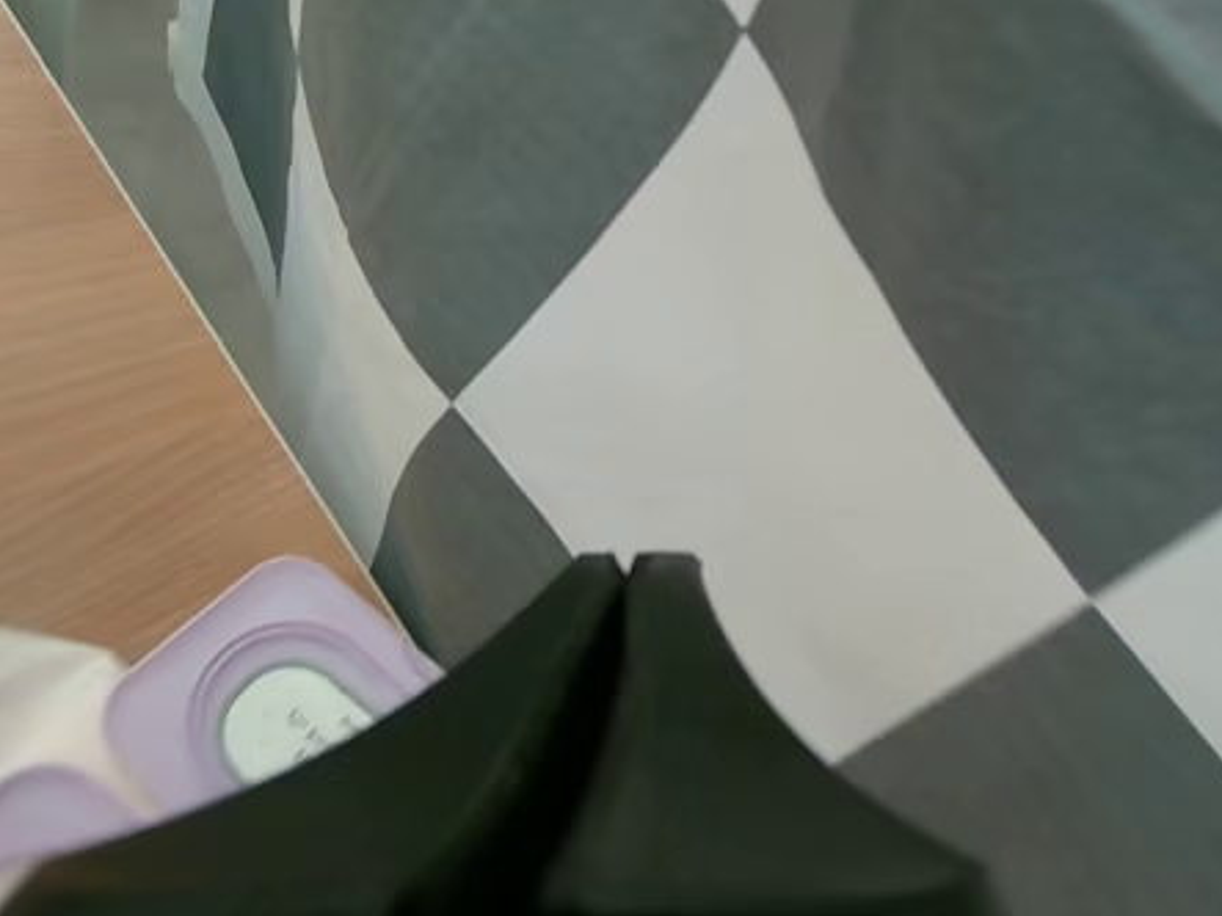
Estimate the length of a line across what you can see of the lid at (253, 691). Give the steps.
Actual size ≈ 7.0 cm
Opposite edges: (136, 780), (370, 604)
Size in the image = √((370 - 136)² + (780 - 604)²) = 293 px
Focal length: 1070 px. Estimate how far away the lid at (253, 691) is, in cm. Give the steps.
Depth = focal length × actual size / size in the image = 1070 × 7.0 / 293 = 25.6 cm
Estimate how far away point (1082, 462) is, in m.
0.203
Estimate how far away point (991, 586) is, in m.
0.224
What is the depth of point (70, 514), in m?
0.334
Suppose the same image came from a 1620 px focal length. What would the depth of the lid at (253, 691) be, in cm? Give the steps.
Depth = focal length × actual size / size in the image = 1620 × 7.0 / 293 = 38.7 cm
